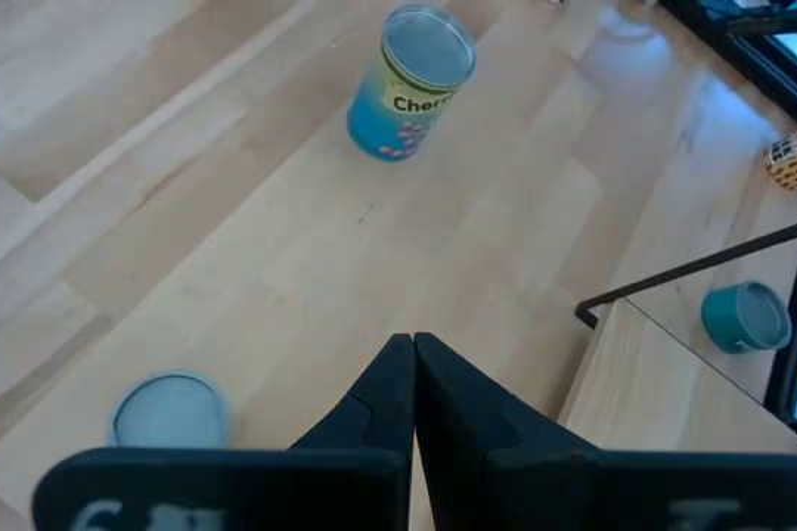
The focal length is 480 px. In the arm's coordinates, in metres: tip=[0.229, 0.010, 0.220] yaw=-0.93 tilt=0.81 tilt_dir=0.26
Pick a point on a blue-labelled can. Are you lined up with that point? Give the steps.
Blue-labelled can: at (419, 71)
Going straight down, the gripper lands at: (251, 425)
Offset right in the picture ≈ 0.073 m
Offset up in the picture ≈ 0.214 m
Picture right, in the arm's axes = (cos(yaw), sin(yaw)) = (cos(-0.93), sin(-0.93)) = (0.598, -0.802)
Picture up, in the arm's axes = (-sin(yaw), cos(yaw)) = (0.802, 0.598)
Move = offset right × picture right + offset up × picture up = 0.073 × (0.598, -0.802) + 0.214 × (0.802, 0.598) = (0.215, 0.069) m
New position = tip + move = (0.229, 0.010) + (0.215, 0.069) = (0.444, 0.079) m
Distance to move = √(0.215² + 0.069²) = 0.226 m
Lined up (within 0.02 m)? 0.226 ≥ 0.02, so no
